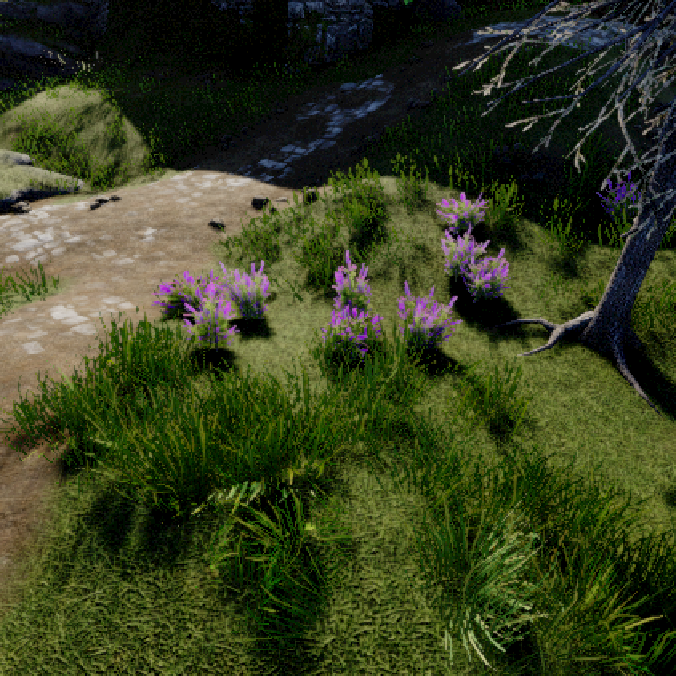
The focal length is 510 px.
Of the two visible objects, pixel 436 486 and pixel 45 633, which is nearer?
pixel 45 633

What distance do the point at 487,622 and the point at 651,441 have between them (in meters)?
2.54

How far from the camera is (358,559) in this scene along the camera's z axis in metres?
3.03

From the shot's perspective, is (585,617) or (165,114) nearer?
(585,617)

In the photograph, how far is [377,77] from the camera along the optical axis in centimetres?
1295

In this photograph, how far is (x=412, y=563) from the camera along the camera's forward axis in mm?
2861

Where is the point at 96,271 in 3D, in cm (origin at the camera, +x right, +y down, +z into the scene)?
(-371, -104, 807)

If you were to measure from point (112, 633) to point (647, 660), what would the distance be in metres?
2.81

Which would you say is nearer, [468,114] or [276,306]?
[276,306]

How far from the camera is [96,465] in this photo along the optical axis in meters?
3.71

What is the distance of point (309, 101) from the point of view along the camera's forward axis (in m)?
13.0

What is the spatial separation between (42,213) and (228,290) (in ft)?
21.9

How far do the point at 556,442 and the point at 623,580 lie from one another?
138 centimetres

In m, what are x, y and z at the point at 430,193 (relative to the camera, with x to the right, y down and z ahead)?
(1.48, -2.32, 8.04)

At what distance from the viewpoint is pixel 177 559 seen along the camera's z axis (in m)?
3.05

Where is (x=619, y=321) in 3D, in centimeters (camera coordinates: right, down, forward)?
(290, -18, 516)

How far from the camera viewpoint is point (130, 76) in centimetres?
1779

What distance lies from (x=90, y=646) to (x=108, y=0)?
27417mm

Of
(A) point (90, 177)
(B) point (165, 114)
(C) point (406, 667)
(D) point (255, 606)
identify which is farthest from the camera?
(B) point (165, 114)

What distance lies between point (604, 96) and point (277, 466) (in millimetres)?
10697

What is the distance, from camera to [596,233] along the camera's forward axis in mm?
6865

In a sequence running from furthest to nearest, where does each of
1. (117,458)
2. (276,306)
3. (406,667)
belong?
1. (276,306)
2. (117,458)
3. (406,667)

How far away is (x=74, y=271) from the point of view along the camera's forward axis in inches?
322
